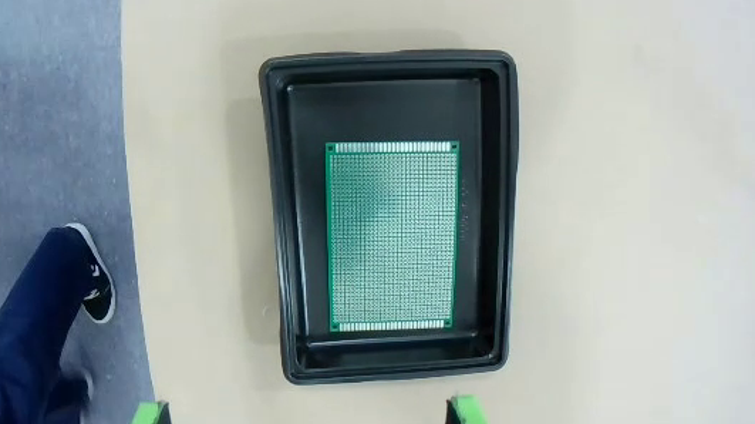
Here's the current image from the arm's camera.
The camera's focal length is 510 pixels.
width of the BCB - 3.1 inches
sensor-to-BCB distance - 12.2 inches
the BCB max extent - 4.7 inches
